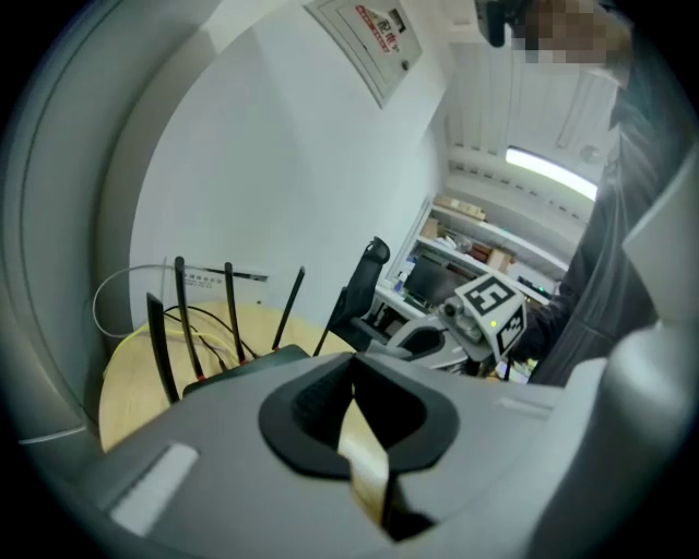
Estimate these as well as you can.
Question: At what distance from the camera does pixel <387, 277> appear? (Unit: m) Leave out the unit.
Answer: 1.926

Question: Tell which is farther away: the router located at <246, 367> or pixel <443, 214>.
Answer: pixel <443, 214>

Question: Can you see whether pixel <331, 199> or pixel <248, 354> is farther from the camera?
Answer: pixel <331, 199>

